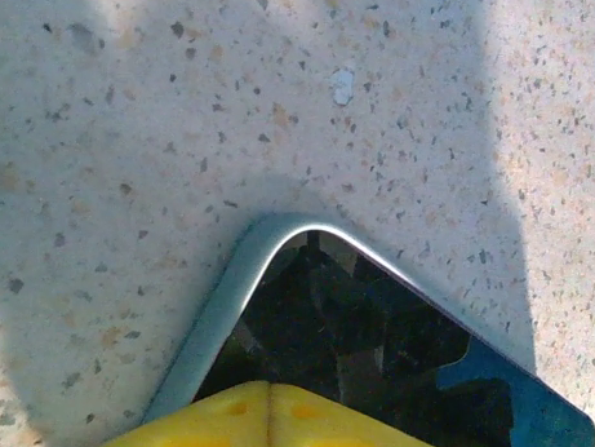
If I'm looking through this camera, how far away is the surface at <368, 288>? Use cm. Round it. roughly 11 cm
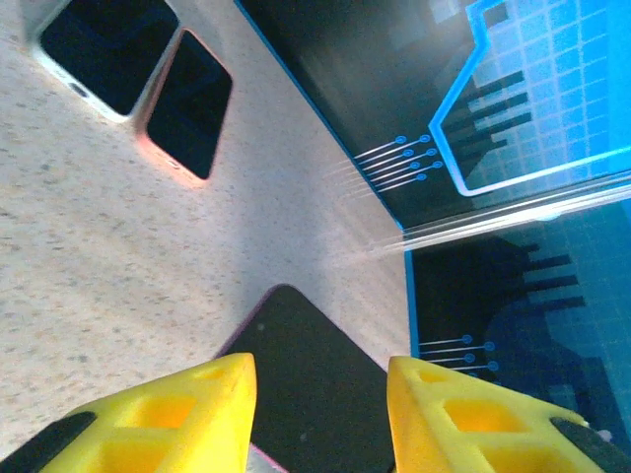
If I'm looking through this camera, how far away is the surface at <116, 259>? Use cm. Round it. roughly 26 cm
